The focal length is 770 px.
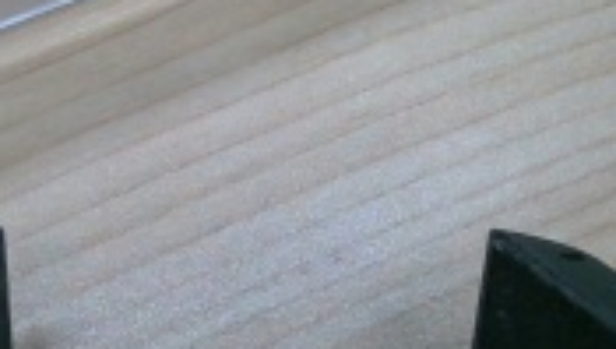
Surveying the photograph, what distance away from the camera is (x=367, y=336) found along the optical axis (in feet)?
0.508

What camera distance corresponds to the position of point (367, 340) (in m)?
0.154

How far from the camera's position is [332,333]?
0.506 ft

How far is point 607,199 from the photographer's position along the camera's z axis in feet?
0.599

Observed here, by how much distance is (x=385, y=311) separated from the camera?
0.518 ft

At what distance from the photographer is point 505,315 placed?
11.3 cm

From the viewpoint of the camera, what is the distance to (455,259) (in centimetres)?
16.9

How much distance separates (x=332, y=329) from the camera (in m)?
0.155
